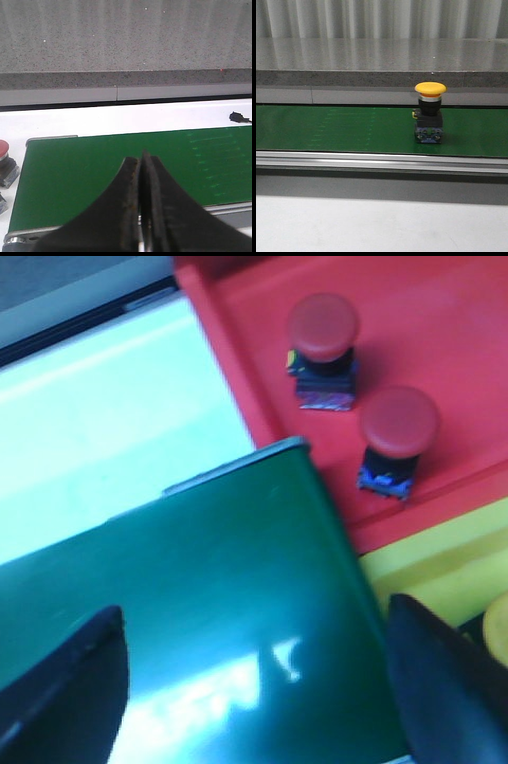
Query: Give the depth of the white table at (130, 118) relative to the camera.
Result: 57.7 centimeters
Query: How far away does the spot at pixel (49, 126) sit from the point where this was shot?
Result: 54.7 centimeters
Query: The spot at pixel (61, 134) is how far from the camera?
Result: 53.1 centimeters
